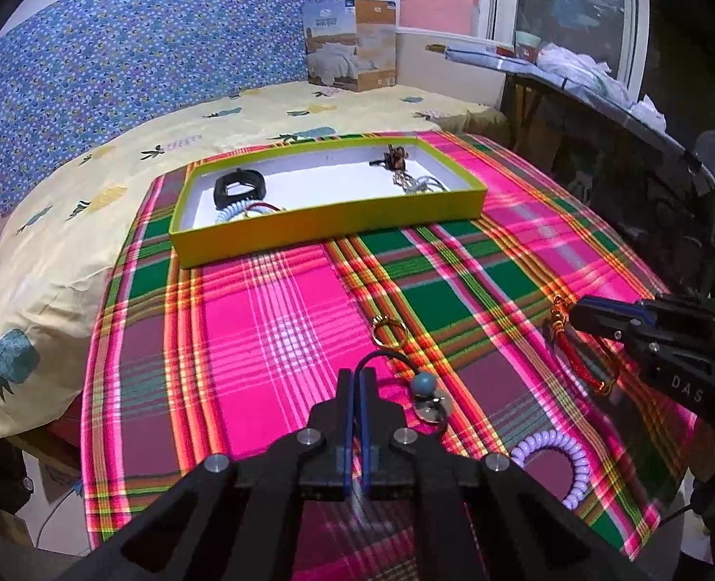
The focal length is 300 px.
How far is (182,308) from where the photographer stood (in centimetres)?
18.1

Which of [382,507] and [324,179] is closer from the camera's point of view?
[382,507]

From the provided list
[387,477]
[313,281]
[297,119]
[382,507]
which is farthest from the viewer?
[297,119]

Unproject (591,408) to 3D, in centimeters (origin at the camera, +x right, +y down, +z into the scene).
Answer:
(15.1, 7.4, 13.5)

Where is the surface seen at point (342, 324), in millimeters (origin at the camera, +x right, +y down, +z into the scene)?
(-9, 21, 179)

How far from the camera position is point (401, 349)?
0.168m

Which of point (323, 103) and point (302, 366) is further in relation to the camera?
point (323, 103)

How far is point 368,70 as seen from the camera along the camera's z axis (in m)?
1.182

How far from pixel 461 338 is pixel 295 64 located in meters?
1.721

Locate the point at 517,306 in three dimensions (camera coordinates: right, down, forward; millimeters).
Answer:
(118, 11, 195)

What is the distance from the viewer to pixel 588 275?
22.7 centimetres

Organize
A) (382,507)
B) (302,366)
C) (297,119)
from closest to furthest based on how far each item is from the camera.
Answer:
(382,507)
(302,366)
(297,119)

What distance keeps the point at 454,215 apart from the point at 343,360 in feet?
0.581

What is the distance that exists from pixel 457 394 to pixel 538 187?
355mm

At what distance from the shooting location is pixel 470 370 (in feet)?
0.522

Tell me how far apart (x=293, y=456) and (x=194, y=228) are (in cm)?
18.1

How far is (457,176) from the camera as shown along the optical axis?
0.962 feet

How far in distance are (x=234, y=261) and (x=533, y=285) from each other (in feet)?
0.787

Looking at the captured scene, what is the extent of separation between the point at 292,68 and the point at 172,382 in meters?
1.715

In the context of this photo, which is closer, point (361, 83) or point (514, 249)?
point (514, 249)

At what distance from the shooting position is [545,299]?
0.660ft

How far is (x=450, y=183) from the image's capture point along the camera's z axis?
12.10 inches

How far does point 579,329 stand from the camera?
15.1cm
